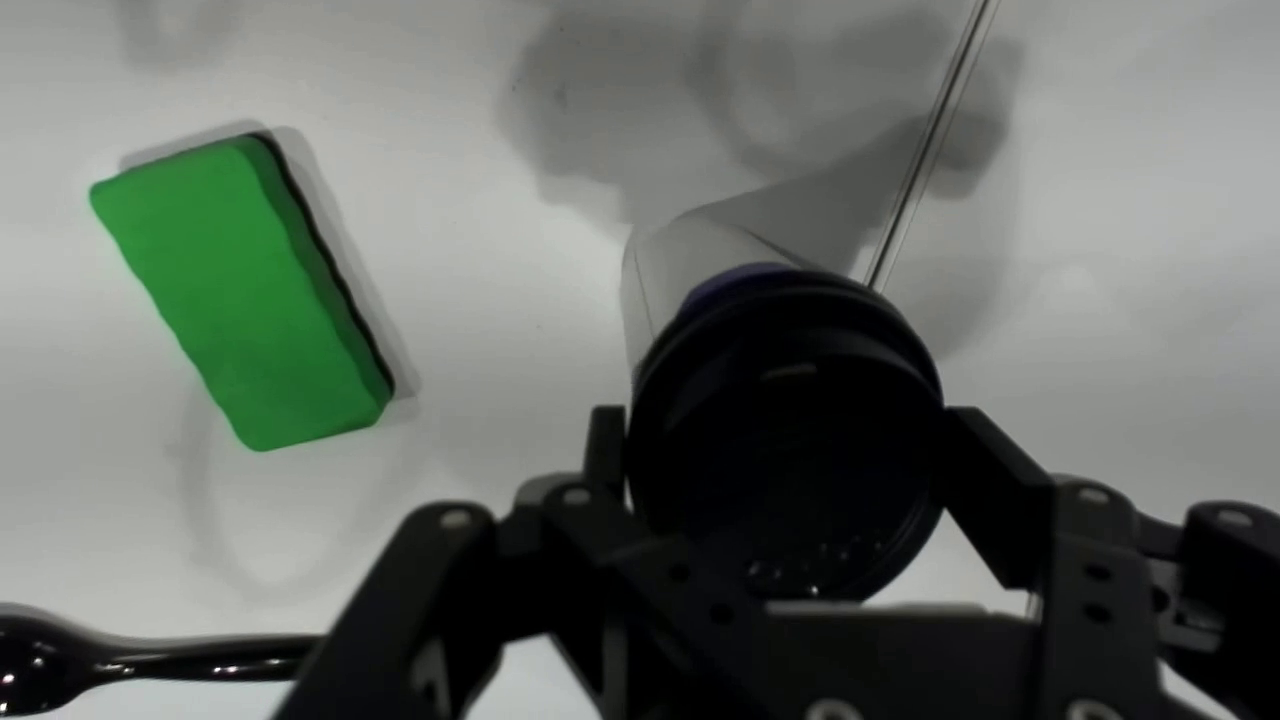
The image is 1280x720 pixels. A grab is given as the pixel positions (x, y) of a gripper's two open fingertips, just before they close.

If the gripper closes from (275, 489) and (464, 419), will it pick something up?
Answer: No

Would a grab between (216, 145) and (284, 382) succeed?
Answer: No

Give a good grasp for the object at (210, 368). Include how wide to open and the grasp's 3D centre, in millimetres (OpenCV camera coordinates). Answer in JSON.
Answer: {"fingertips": [[129, 278], [377, 268]], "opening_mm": 86, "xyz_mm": [-135, -31, 253]}

